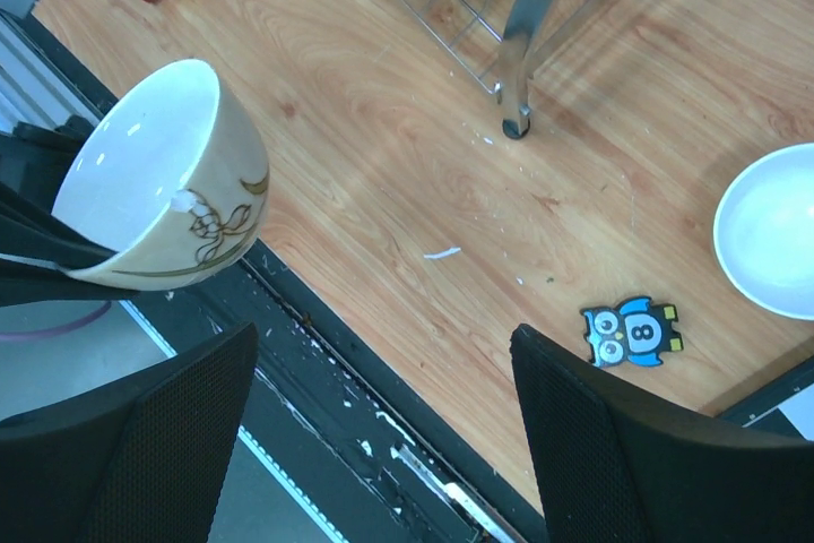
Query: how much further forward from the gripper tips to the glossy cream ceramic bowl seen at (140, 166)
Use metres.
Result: 0.133m ahead.
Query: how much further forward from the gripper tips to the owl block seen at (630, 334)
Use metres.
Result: 0.125m ahead.
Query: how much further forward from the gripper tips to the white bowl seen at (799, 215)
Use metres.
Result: 0.177m ahead.
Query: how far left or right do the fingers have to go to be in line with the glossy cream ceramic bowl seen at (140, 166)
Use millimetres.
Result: 138mm to the left, more or less.
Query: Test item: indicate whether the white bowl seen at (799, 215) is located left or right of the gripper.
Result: I'd say right.
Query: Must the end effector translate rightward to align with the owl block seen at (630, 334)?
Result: Yes
